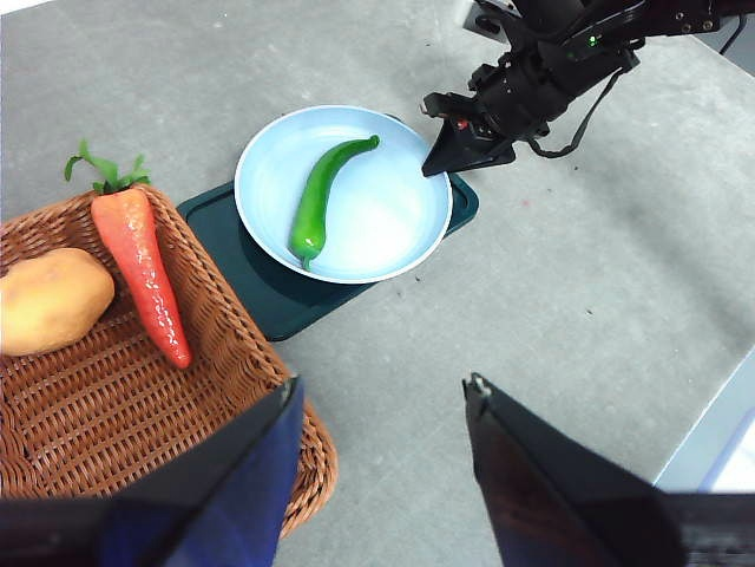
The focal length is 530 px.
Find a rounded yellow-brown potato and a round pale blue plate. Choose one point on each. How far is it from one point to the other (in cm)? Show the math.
Rounded yellow-brown potato: at (56, 294), depth ≈ 36.2 cm
Round pale blue plate: at (389, 212), depth ≈ 52.8 cm
Difference in the image plane ≈ 23.9 cm
Depth difference = 52.8 - 36.2 = 16.6 cm
Total distance = sqrt(difference in the image plane^2 + depth difference^2) = sqrt(23.9^2 + 16.6^2) = 29.1 cm
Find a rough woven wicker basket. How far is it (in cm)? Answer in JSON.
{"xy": [98, 410], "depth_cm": 37.9}
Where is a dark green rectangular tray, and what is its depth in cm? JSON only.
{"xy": [284, 300], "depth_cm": 45.9}
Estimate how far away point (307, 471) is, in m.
0.341
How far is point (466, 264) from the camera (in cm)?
51.3
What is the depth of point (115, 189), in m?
0.407
